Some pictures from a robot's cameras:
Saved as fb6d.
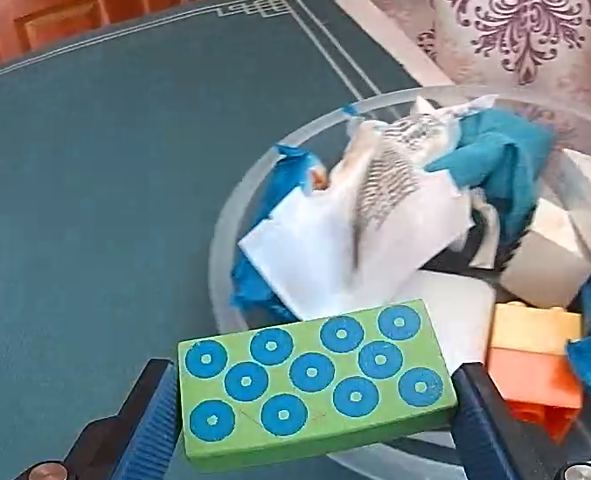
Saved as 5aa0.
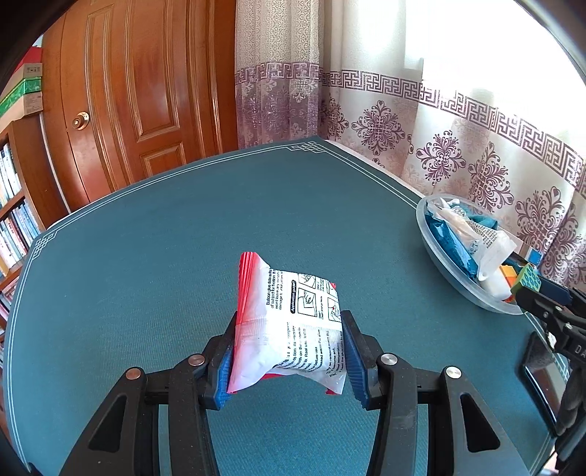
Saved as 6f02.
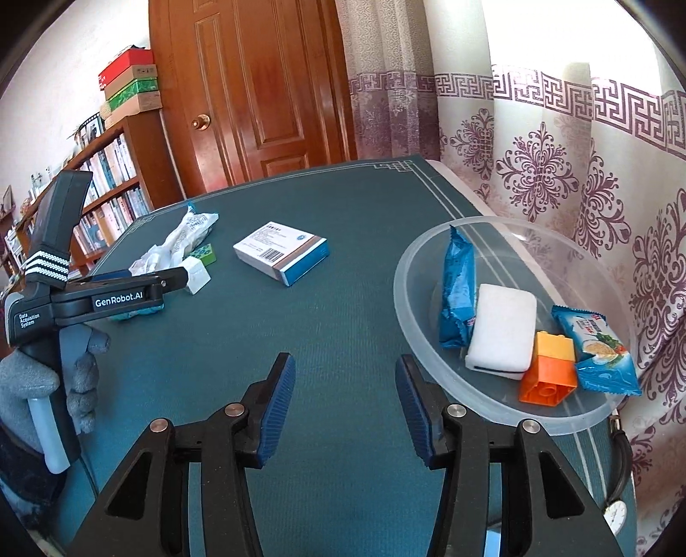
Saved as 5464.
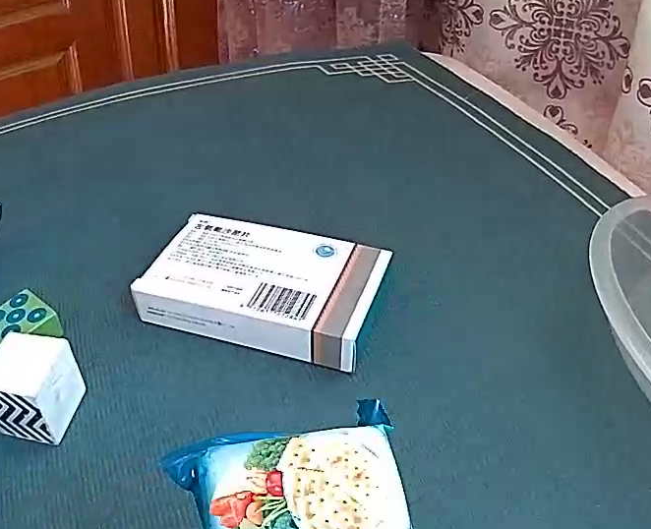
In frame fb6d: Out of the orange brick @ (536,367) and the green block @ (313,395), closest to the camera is the green block.
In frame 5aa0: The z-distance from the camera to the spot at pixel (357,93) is 40.0 centimetres.
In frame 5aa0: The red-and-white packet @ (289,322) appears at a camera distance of 8.8 centimetres.
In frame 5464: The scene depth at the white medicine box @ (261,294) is 25.2 centimetres.
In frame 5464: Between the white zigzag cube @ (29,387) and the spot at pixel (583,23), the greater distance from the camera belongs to the spot at pixel (583,23).
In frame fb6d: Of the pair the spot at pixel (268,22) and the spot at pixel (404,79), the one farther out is the spot at pixel (268,22).
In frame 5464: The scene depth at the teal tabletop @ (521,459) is 21.3 centimetres.
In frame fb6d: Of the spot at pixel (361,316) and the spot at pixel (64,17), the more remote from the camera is the spot at pixel (64,17).
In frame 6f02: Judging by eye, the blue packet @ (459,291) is 15.7 centimetres from the camera.
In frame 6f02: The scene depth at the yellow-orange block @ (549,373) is 11.8 centimetres.
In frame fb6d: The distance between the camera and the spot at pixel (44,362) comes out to 22.5 centimetres.
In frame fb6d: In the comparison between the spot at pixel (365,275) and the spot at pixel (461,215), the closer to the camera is the spot at pixel (461,215).
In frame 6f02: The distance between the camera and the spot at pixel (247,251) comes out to 28.2 centimetres.
